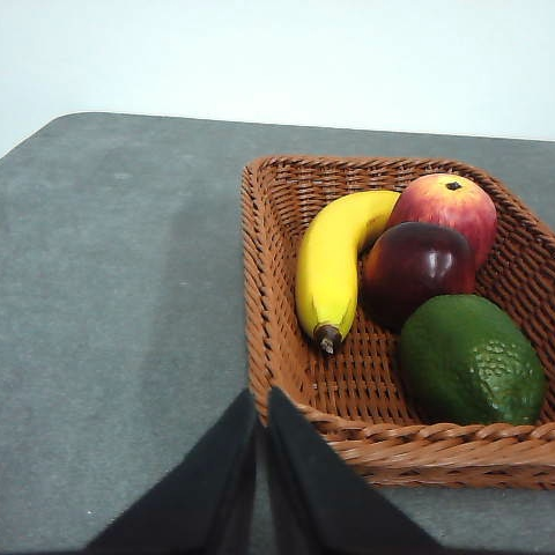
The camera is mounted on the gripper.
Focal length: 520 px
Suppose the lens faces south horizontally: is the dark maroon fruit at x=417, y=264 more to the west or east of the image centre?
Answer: West
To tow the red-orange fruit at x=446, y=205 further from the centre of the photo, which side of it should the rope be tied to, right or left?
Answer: Right
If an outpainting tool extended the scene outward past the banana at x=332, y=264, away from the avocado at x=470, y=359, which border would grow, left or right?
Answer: Left
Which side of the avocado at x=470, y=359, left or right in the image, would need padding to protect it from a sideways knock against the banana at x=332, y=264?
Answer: Left
